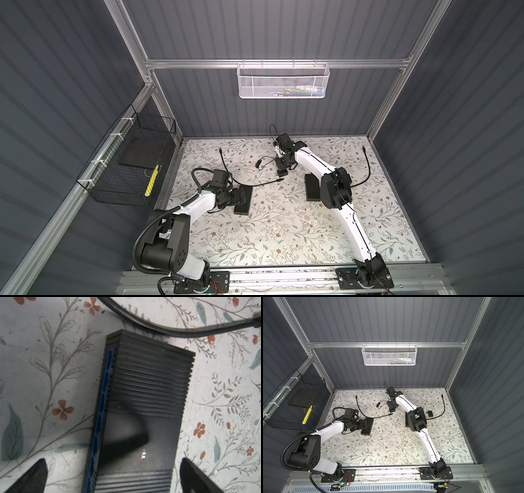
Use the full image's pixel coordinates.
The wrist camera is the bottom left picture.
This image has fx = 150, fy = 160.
What is the full left/right, up/down, forward/back move of the jaws toward the switch near (144, 395) (inches)?
=> right: 0.9; up: 1.2; forward: 1.2
